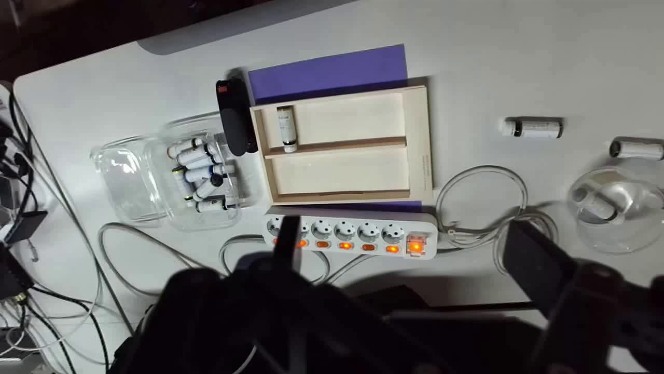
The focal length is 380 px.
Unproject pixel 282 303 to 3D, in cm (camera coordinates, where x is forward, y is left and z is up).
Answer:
(9.8, 1.4, -2.9)

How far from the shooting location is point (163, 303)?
0.317 feet

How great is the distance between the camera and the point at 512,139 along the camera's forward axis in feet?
1.952

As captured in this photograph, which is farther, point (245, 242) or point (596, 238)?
point (245, 242)

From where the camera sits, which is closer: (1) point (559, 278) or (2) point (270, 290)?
(2) point (270, 290)

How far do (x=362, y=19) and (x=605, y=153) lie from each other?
41.8cm

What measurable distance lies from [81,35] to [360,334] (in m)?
1.426

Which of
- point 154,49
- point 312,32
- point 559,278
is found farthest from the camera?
point 154,49

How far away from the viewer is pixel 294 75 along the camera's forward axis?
2.022ft

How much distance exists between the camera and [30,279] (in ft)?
3.048

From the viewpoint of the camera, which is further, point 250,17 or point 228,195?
point 228,195

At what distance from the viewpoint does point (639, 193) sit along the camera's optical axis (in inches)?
22.16

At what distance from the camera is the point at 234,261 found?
0.795 metres

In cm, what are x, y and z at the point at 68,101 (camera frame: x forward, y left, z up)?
(71.5, 50.0, 16.4)

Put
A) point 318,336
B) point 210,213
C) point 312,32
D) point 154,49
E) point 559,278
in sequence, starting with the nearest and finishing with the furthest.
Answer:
1. point 318,336
2. point 559,278
3. point 312,32
4. point 154,49
5. point 210,213

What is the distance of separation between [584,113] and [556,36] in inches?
4.79

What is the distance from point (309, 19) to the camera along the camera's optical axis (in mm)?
579

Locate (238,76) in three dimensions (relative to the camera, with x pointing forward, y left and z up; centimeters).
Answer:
(63.5, 16.1, 18.7)

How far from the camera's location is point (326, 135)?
2.120 ft

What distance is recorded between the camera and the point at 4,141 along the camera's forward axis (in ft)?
2.527

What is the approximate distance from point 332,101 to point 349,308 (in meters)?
0.556

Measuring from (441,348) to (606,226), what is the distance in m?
0.658

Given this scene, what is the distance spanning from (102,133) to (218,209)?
264mm
